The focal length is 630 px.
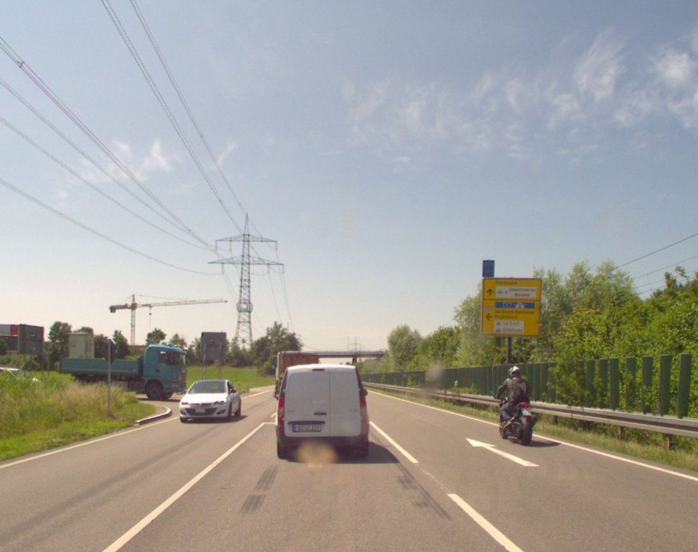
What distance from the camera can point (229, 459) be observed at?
36.4ft

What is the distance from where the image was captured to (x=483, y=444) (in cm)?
1367

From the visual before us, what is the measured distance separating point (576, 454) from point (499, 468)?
8.61ft

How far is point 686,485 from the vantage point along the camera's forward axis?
858 cm

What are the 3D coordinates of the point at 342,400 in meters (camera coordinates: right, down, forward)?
(-0.17, 2.25, 11.25)

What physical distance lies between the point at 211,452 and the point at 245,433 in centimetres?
437

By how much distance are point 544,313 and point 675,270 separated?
35.2ft

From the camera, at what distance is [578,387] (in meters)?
16.2

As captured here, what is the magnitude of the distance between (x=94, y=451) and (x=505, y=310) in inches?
772

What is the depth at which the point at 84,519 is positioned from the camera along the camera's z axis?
624 cm

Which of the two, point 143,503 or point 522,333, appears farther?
point 522,333

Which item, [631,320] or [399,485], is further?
[631,320]

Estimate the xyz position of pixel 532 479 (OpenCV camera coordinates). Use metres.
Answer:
(2.63, 2.93, 8.97)

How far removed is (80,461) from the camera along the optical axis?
35.9 feet

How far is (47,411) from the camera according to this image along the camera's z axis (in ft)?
59.5

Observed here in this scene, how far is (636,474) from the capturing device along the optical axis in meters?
9.53

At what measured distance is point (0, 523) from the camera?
6.19 metres

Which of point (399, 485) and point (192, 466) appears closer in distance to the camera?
point (399, 485)

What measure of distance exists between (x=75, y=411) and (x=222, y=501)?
16338mm

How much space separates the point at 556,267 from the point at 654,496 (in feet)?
75.1

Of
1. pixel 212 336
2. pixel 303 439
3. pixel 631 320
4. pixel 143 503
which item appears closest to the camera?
pixel 143 503

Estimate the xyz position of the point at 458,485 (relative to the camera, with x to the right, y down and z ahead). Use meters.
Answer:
(1.52, 2.91, 8.62)

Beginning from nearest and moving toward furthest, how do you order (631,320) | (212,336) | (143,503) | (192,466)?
(143,503), (192,466), (631,320), (212,336)
